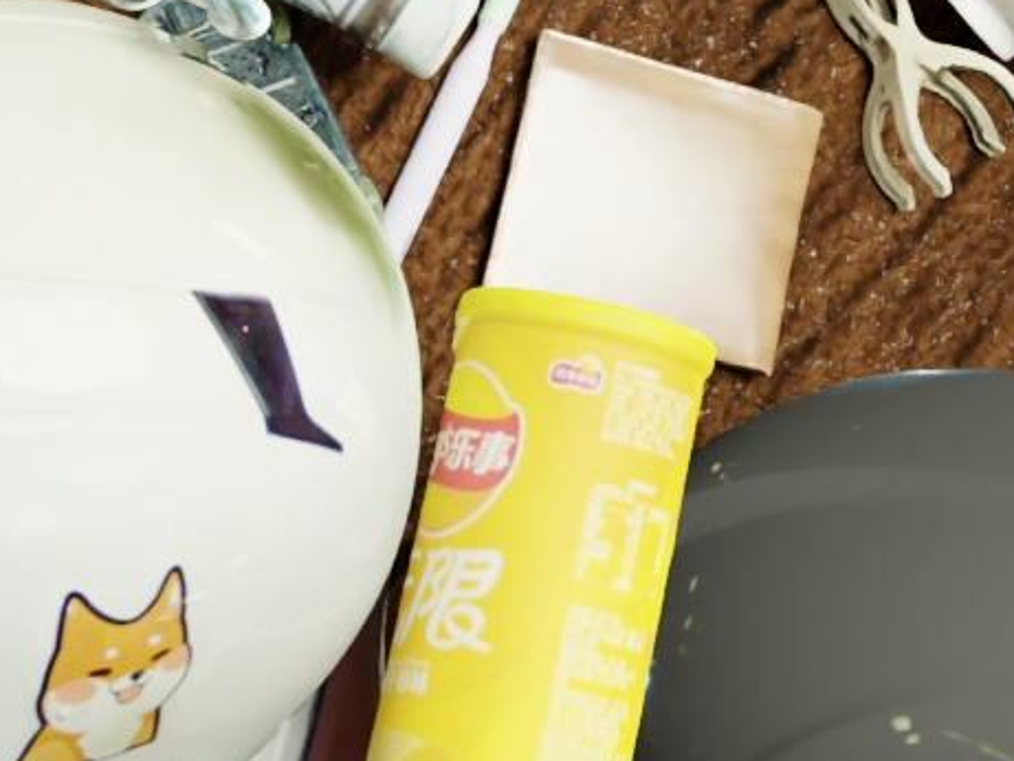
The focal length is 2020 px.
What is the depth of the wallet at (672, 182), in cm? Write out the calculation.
Edge pixels: (509, 162), (796, 248)
Actual size ≈ 10.7 cm
Apparent size = √((796 − 509)² + (248 − 162)²) = 300 px
Distance from the camera = focal length × actual size ÷ apparent size = 2020 × 10.7 ÷ 300 = 72.0 cm
